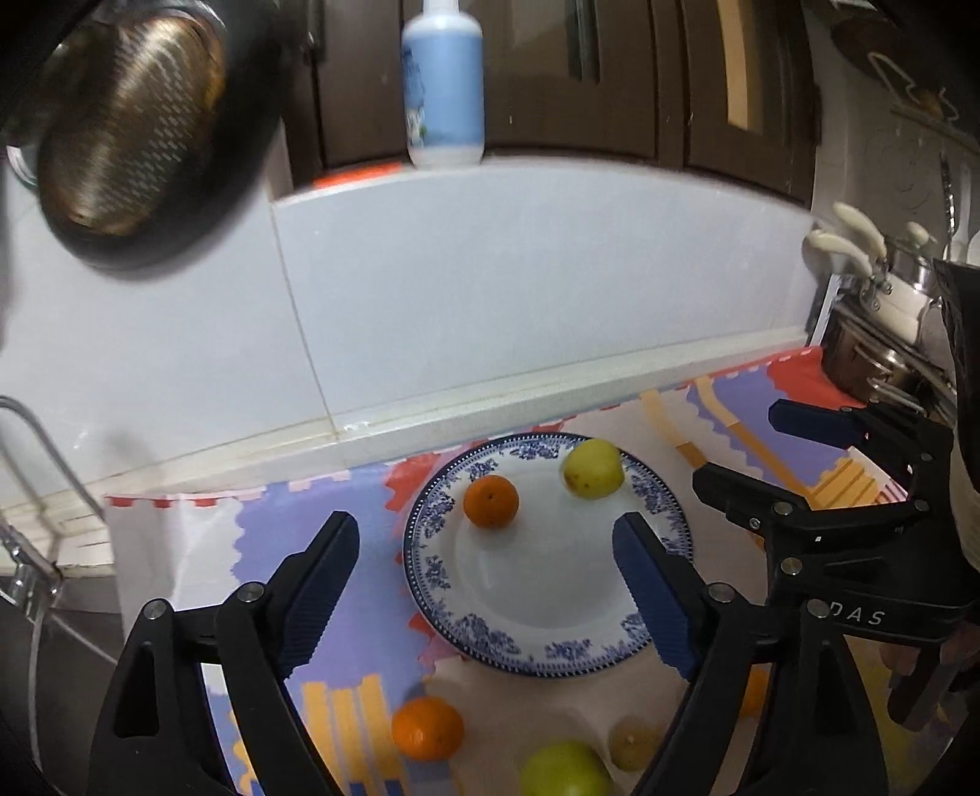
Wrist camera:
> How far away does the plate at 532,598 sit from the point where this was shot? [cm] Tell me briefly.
Close to 23.1 cm.
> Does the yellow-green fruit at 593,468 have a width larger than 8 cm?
No
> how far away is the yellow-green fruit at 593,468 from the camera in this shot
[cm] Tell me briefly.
That's 27.3 cm.
